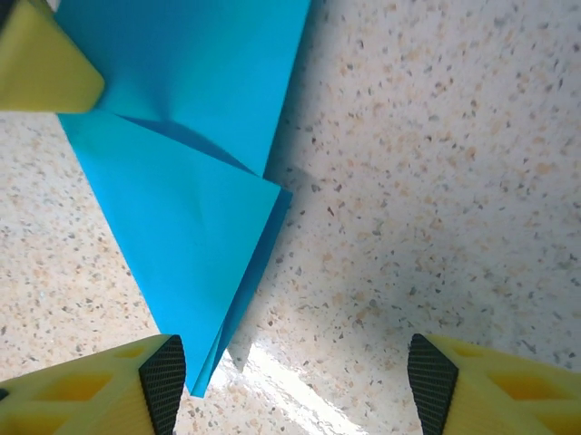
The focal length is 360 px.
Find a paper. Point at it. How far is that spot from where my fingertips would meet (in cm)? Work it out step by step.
Where the fingertips would meet: pixel (297, 352), depth ~ 9.3 cm
Paper: pixel (192, 217), depth ~ 14.3 cm
Forward = object depth - fingertip depth = 14.3 - 9.3 = 5.0 cm
Right of the fingertips ~ -4.1 cm
Down from the fingertips ~ -3.6 cm
Total distance = sqrt(forward**2 + right**2 + down**2) = sqrt(5.0**2 + (-4.1)**2 + (-3.6)**2) = 7.4 cm
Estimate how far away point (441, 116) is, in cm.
13.9
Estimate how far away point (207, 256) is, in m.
0.143
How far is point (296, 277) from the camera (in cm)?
15.2
